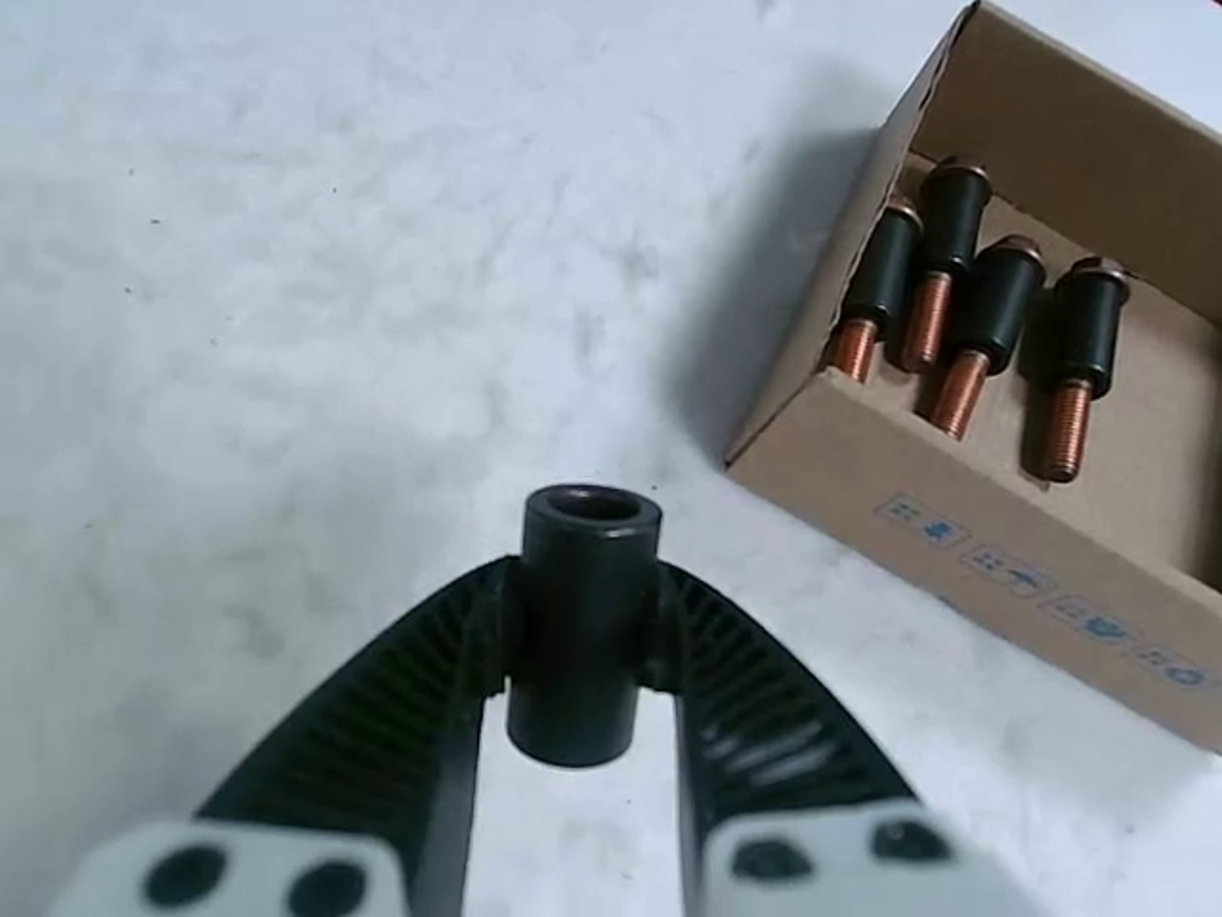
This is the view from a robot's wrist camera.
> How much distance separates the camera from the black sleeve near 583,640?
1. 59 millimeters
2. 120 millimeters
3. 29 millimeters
2
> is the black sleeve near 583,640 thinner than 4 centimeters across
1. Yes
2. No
1
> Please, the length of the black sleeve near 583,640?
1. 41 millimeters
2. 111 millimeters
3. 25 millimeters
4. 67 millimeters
1
